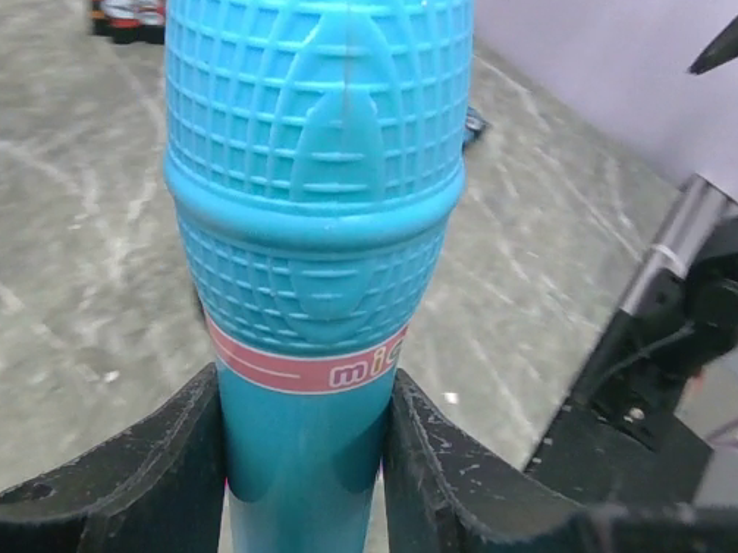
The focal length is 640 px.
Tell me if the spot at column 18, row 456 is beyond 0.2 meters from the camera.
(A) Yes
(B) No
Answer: A
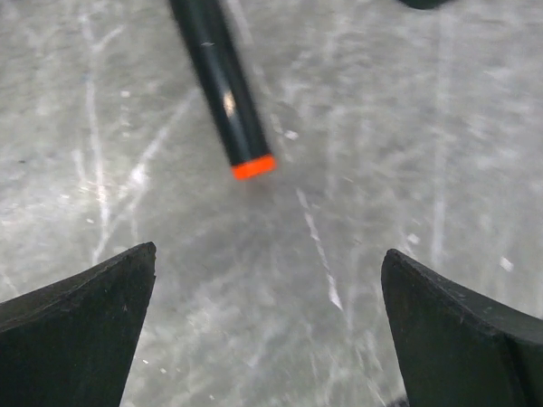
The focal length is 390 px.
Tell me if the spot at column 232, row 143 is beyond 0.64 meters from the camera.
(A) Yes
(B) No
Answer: B
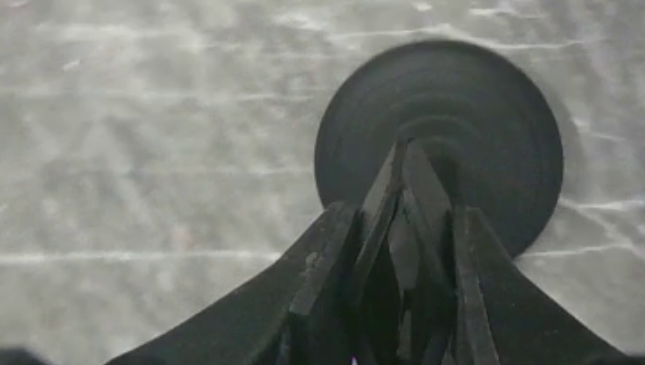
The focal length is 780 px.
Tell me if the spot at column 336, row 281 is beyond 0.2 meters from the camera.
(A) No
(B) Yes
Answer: A
